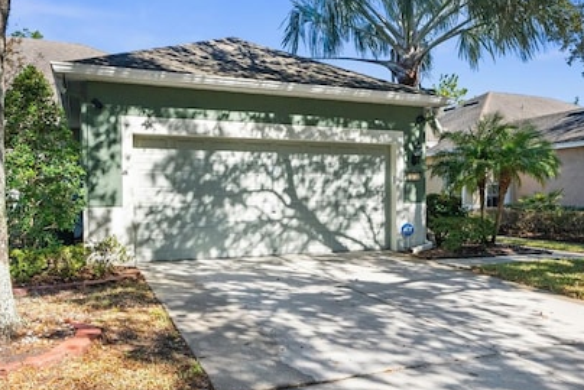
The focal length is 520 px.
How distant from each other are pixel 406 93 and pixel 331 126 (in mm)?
1629

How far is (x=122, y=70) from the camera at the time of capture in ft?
27.8

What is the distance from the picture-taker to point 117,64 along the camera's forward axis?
8869 mm

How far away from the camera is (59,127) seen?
772 cm

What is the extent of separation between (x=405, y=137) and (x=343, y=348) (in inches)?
270

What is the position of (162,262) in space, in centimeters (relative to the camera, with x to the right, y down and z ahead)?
(-219, 115, 914)

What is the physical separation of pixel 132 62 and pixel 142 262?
3.34 metres

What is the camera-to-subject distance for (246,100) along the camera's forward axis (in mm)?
9516

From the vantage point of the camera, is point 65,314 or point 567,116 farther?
point 567,116

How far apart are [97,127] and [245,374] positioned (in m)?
6.09

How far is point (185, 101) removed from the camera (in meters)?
9.16

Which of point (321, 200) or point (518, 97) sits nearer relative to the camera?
point (321, 200)

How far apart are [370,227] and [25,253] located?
6.21m

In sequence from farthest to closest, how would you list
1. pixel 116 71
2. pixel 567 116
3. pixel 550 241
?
pixel 567 116, pixel 550 241, pixel 116 71

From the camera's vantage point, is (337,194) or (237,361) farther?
(337,194)

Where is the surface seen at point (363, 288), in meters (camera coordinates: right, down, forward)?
(0.96, 1.24, 6.87)

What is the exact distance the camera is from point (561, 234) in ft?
46.3

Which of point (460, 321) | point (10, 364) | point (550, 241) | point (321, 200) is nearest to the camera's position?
point (10, 364)

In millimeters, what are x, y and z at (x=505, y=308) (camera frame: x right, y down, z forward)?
(2402, 1277, 5703)

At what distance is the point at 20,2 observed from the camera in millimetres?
5653

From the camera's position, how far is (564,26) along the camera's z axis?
9534 millimetres

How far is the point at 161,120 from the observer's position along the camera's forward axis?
898cm

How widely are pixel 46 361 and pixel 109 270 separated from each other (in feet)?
12.7
